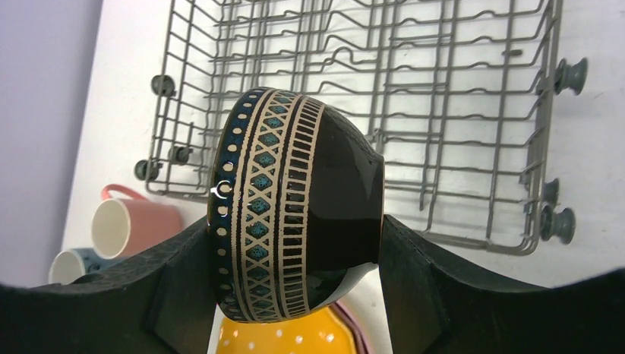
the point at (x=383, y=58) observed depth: 0.413 meters
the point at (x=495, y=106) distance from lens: 0.357 meters
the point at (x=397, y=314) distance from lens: 0.110 meters
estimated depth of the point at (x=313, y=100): 0.138 meters
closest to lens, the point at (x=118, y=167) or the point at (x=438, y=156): the point at (x=438, y=156)
